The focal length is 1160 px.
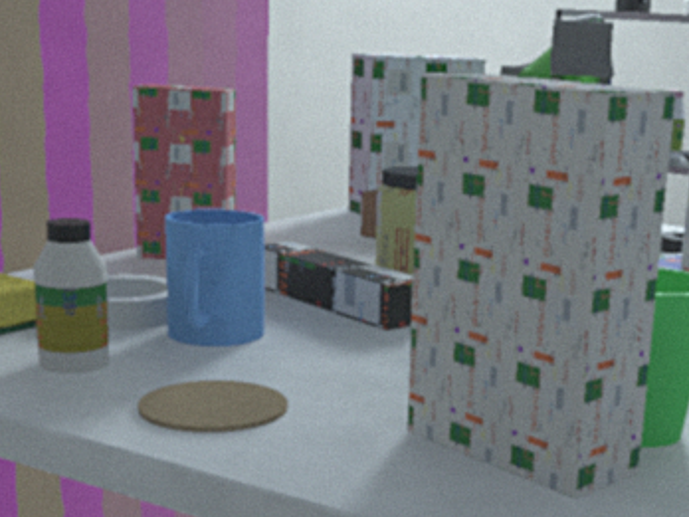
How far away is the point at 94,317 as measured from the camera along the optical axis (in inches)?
33.50

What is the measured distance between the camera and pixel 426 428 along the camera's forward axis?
727mm

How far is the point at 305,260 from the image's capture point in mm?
1069

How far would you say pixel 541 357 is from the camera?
646 millimetres

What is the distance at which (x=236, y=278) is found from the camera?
36.26 inches

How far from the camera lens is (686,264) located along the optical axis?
107.6cm

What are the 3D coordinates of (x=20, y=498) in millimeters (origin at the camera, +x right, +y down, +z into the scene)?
(-437, 326, 1604)

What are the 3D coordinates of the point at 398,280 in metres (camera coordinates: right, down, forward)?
(0.047, 0.019, 0.999)

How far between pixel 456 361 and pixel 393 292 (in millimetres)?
286

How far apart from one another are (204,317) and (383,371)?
5.80 inches

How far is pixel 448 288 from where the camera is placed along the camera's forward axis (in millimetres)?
698

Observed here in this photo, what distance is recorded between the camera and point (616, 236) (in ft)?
2.03
